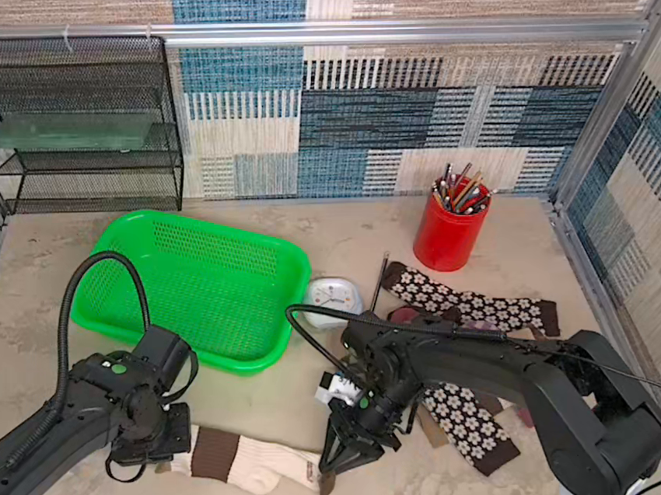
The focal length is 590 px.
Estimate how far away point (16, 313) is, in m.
1.066
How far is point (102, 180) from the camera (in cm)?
120.9
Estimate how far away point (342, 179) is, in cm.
123.7
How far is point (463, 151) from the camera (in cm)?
119.1
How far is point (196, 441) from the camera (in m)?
0.855
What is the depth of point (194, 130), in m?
1.133
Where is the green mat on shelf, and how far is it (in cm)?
(105, 135), 94.4 cm
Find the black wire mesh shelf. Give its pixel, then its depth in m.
(66, 133), 0.964 m
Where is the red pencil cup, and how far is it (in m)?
(451, 226), 1.043 m
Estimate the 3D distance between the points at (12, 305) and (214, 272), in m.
0.374
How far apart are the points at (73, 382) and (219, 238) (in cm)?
51.1
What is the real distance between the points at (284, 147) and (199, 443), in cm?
59.6
